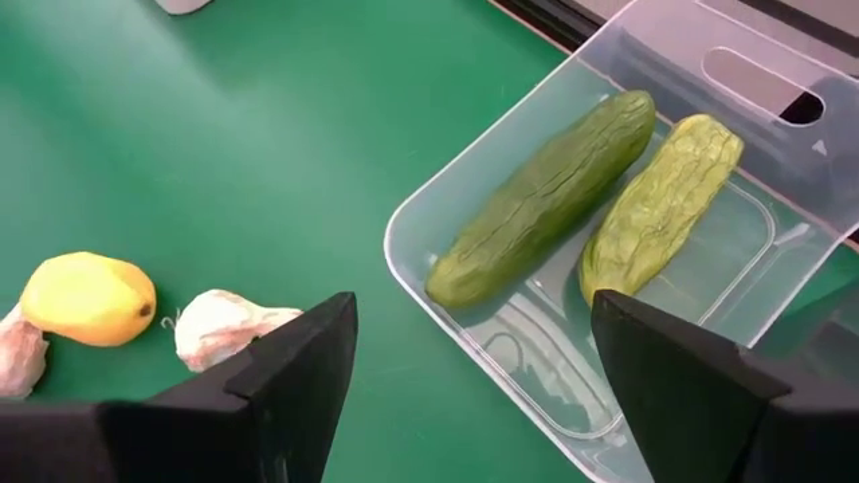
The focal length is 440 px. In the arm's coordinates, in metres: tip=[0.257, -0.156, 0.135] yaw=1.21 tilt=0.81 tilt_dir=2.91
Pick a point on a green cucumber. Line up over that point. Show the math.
Green cucumber: pixel (544, 199)
Where the gripper would land: (480, 382)
Gap right in the picture ~ 0.036 m
Gap up in the picture ~ 0.082 m
Picture right, in the arm's axes = (cos(yaw), sin(yaw)) = (cos(1.21), sin(1.21)) = (0.353, 0.936)
Picture up, in the arm's axes = (-sin(yaw), cos(yaw)) = (-0.936, 0.353)
Move = gap right * picture right + gap up * picture up = 0.036 * (0.353, 0.936) + 0.082 * (-0.936, 0.353) = (-0.064, 0.063) m
New position = tip + move = (0.257, -0.156) + (-0.064, 0.063) = (0.193, -0.093) m
Distance to move = sqrt((-0.064)**2 + 0.063**2) = 0.090 m
Already lined up (within 0.02 m)? 0.090 >= 0.02, so no
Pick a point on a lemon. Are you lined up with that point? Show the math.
Lemon: pixel (87, 297)
Where the gripper would land: (480, 382)
Gap right in the picture ~ -0.206 m
Gap up in the picture ~ 0.040 m
Picture right, in the arm's axes = (cos(yaw), sin(yaw)) = (cos(1.21), sin(1.21)) = (0.353, 0.936)
Picture up, in the arm's axes = (-sin(yaw), cos(yaw)) = (-0.936, 0.353)
Move = gap right * picture right + gap up * picture up = -0.206 * (0.353, 0.936) + 0.040 * (-0.936, 0.353) = (-0.110, -0.179) m
New position = tip + move = (0.257, -0.156) + (-0.110, -0.179) = (0.147, -0.335) m
Distance to move = sqrt((-0.110)**2 + (-0.179)**2) = 0.210 m
Lined up (within 0.02 m)? 0.210 >= 0.02, so no
